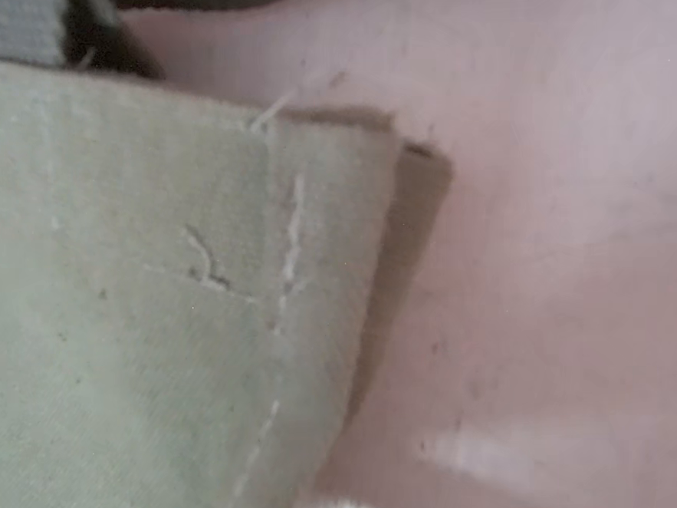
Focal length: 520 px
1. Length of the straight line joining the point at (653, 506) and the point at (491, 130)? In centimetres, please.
6.2 centimeters
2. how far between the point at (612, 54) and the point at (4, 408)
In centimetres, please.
13.2 centimeters
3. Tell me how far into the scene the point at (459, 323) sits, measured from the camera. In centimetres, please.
9.8 centimeters
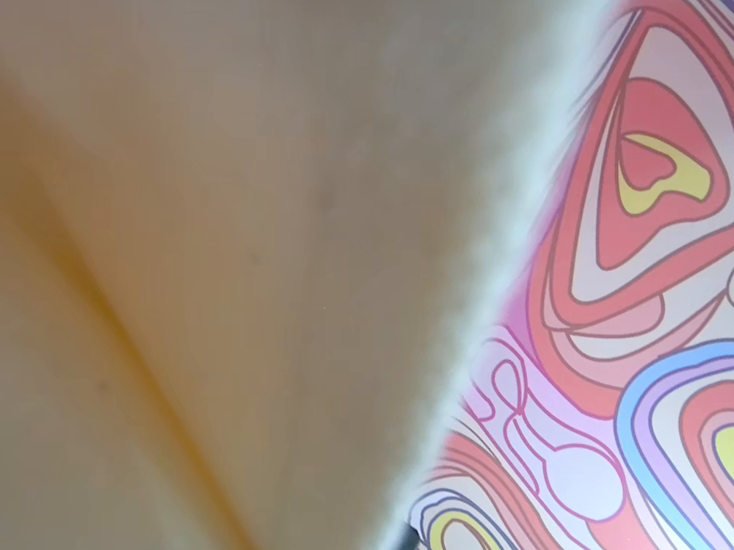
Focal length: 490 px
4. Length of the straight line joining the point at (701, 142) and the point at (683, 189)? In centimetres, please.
5.5 centimeters
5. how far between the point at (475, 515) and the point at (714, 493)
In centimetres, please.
27.4 centimeters
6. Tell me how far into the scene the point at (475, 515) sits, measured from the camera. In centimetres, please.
69.0 centimeters
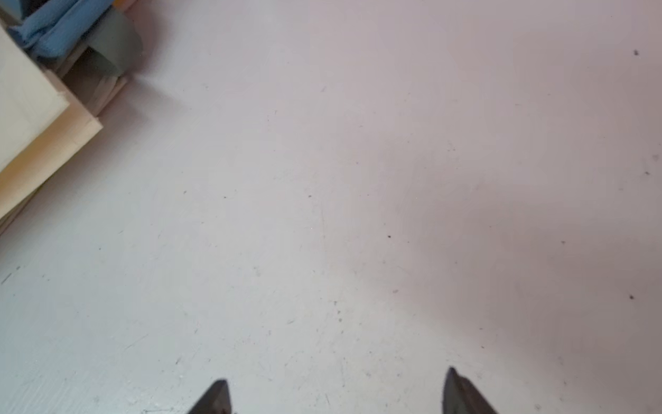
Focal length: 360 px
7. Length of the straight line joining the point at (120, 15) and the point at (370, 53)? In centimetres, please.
21.9 centimeters
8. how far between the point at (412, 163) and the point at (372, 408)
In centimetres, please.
16.9 centimeters
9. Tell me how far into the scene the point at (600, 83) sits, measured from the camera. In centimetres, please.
28.3 centimeters
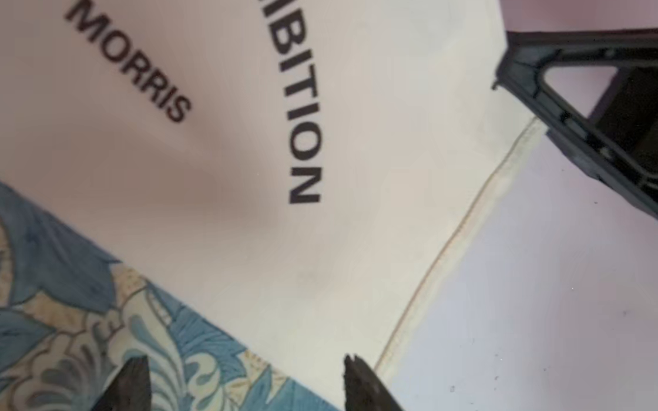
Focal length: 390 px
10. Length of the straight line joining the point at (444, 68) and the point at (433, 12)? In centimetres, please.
2.3 centimeters
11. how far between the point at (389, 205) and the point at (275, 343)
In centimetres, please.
6.6 centimeters
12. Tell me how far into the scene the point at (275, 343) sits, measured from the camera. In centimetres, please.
15.6 centimeters
